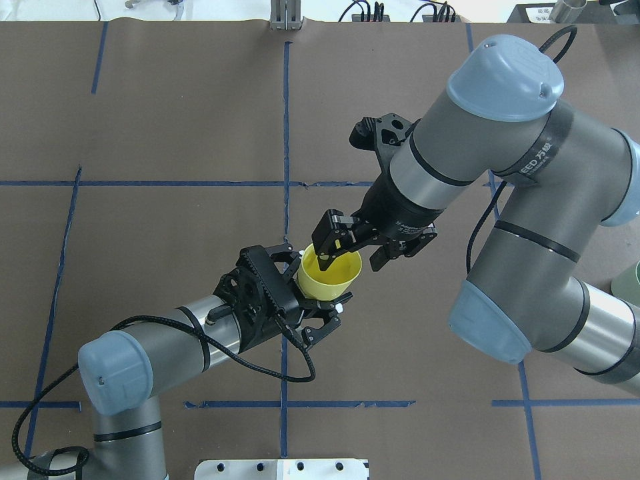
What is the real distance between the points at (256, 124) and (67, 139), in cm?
37.7
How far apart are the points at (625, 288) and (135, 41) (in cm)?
106.7
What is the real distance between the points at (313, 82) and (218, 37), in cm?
24.0
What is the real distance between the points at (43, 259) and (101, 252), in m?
0.103
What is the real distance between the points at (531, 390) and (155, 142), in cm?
81.8
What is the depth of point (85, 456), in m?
0.514
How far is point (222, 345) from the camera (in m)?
0.490
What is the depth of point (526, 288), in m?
0.389
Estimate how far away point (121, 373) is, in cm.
43.0
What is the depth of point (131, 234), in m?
0.858
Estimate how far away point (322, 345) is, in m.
0.791
